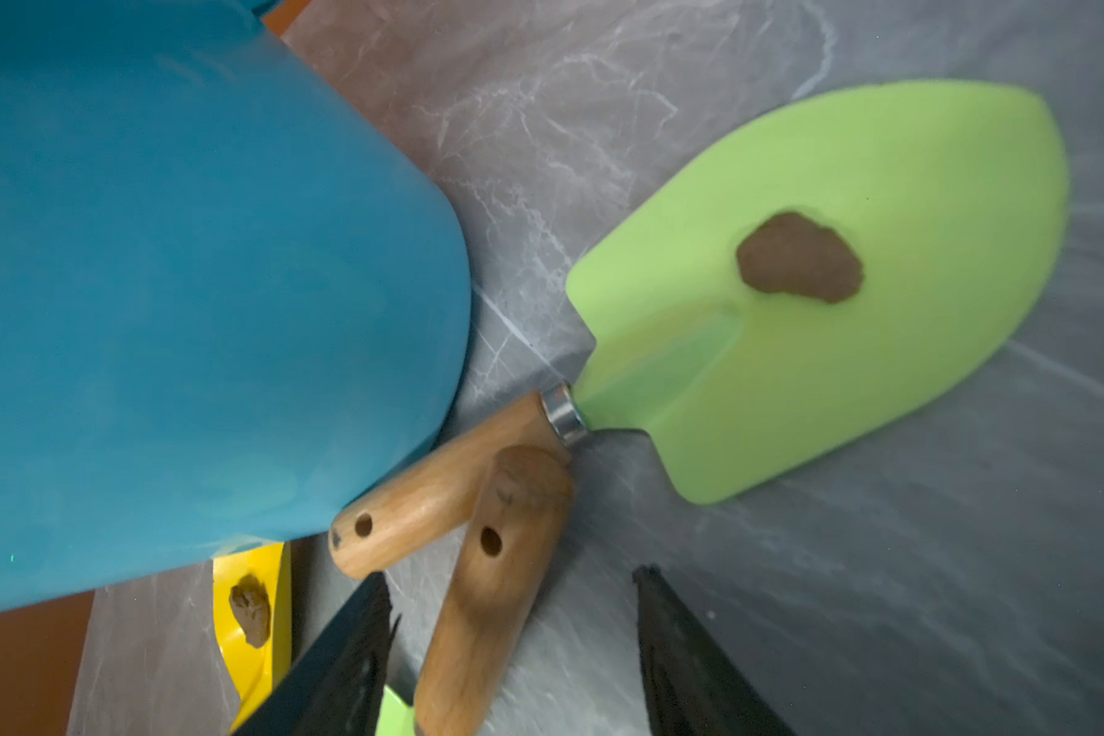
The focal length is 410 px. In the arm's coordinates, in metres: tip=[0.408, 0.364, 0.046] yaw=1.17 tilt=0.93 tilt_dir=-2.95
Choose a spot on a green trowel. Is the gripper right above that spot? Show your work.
Green trowel: pixel (398, 713)
Going straight down, the gripper lands at: (527, 591)
Gap right in the image ≈ -0.068 m
Gap up in the image ≈ -0.049 m
Image right, in the arm's axes = (cos(yaw), sin(yaw)) = (cos(1.17), sin(1.17)) = (0.390, 0.921)
Image up, in the arm's axes = (-sin(yaw), cos(yaw)) = (-0.921, 0.390)
Move = gap right * image right + gap up * image up = -0.068 * (0.390, 0.921) + (-0.049) * (-0.921, 0.390) = (0.019, -0.082) m
New position = tip + move = (0.408, 0.364) + (0.019, -0.082) = (0.427, 0.282) m
Length of the move = sqrt(0.019^2 + (-0.082)^2) = 0.084 m
Lined up (within 0.02 m)? 0.084 >= 0.02, so no
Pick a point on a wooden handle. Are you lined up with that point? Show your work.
Wooden handle: pixel (479, 574)
Going straight down, the gripper lands at: (527, 591)
Gap right in the image ≈ -0.009 m
Gap up in the image ≈ 0.004 m
Image right, in the arm's axes = (cos(yaw), sin(yaw)) = (cos(1.17), sin(1.17)) = (0.390, 0.921)
Image up, in the arm's axes = (-sin(yaw), cos(yaw)) = (-0.921, 0.390)
Move = gap right * image right + gap up * image up = -0.009 * (0.390, 0.921) + 0.004 * (-0.921, 0.390) = (-0.007, -0.007) m
New position = tip + move = (0.408, 0.364) + (-0.007, -0.007) = (0.401, 0.357) m
Length of the move = sqrt((-0.007)^2 + (-0.007)^2) = 0.010 m
Lined up (within 0.02 m)? 0.010 < 0.02, so yes
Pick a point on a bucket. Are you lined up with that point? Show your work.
Bucket: pixel (160, 287)
Going straight down, the gripper lands at: (527, 591)
Gap right in the image ≈ -0.032 m
Gap up in the image ≈ 0.056 m
Image right, in the arm's axes = (cos(yaw), sin(yaw)) = (cos(1.17), sin(1.17)) = (0.390, 0.921)
Image up, in the arm's axes = (-sin(yaw), cos(yaw)) = (-0.921, 0.390)
Move = gap right * image right + gap up * image up = -0.032 * (0.390, 0.921) + 0.056 * (-0.921, 0.390) = (-0.064, -0.008) m
New position = tip + move = (0.408, 0.364) + (-0.064, -0.008) = (0.344, 0.356) m
Length of the move = sqrt((-0.064)^2 + (-0.008)^2) = 0.064 m
Lined up (within 0.02 m)? 0.064 >= 0.02, so no
